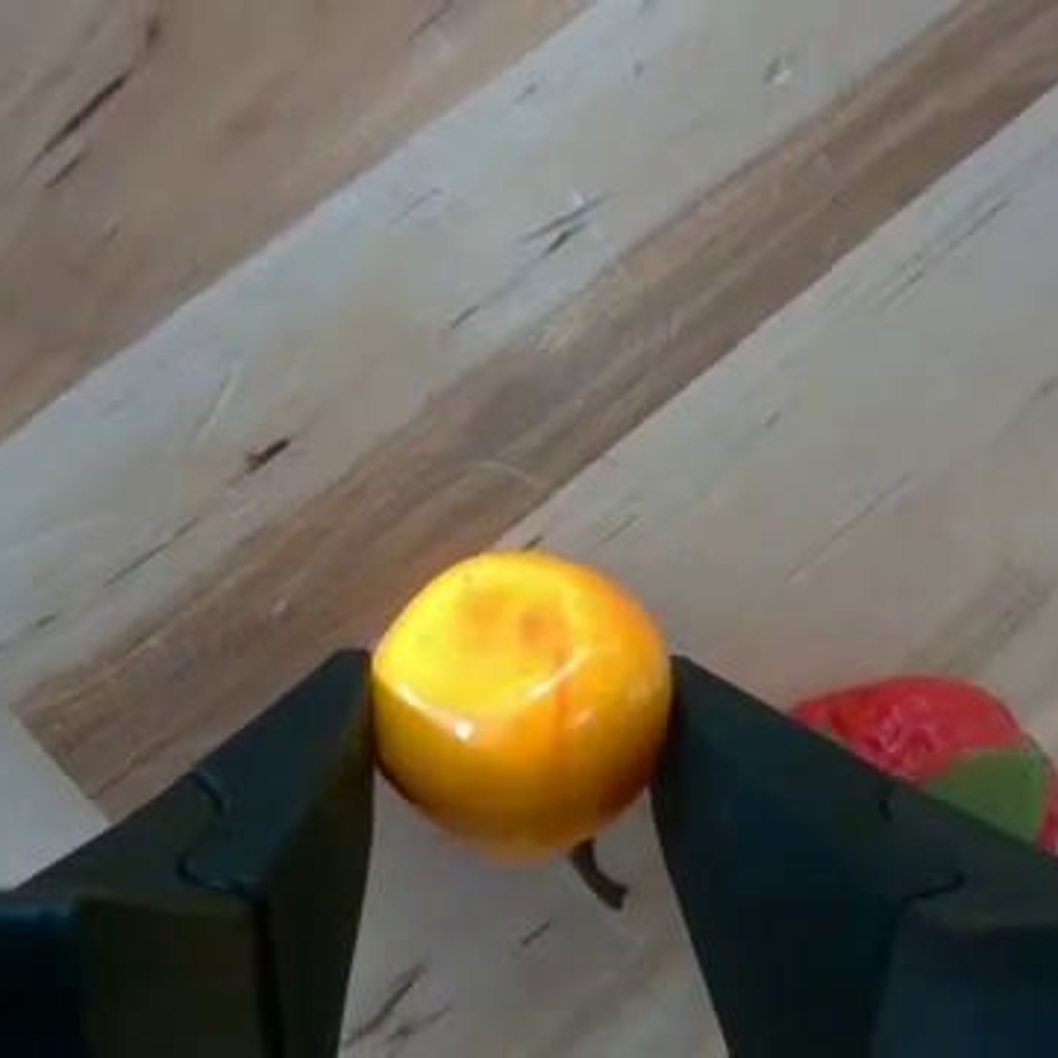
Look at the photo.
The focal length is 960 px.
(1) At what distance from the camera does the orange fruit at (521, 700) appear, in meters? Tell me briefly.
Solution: Looking through the camera, the orange fruit at (521, 700) is about 0.088 m away.
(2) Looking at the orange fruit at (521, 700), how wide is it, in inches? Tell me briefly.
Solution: The real width of the orange fruit at (521, 700) is roughly 1.1 in.
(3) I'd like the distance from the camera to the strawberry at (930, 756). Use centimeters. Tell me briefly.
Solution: From where the picture was taken, the strawberry at (930, 756) is about 10.6 cm away.
